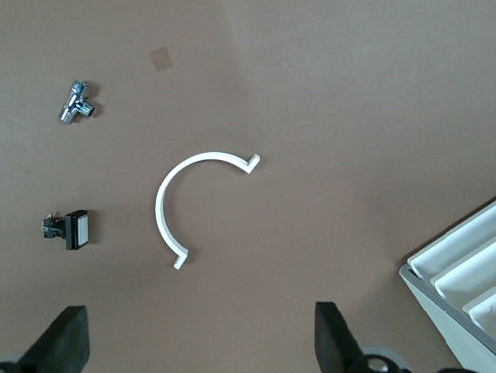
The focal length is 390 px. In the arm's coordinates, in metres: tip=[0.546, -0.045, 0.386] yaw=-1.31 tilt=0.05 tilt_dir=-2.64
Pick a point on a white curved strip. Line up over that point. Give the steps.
White curved strip: at (246, 166)
Spot straight below the gripper: (218, 173)
Gap right in the image ≈ 0.039 m
Gap up in the image ≈ 0.012 m
Image right, in the arm's axes = (cos(yaw), sin(yaw)) = (cos(-1.31), sin(-1.31)) = (0.258, -0.966)
Image up, in the arm's axes = (-sin(yaw), cos(yaw)) = (0.966, 0.258)
Move = gap right × image right + gap up × image up = 0.039 × (0.258, -0.966) + 0.012 × (0.966, 0.258) = (0.022, -0.035) m
Goal = tip + move = (0.546, -0.045) + (0.022, -0.035) = (0.568, -0.080) m
Length of the move = √(0.022² + (-0.035)²) = 0.041 m
Lined up to begin with (within 0.02 m)? 0.041 ≥ 0.02, so no
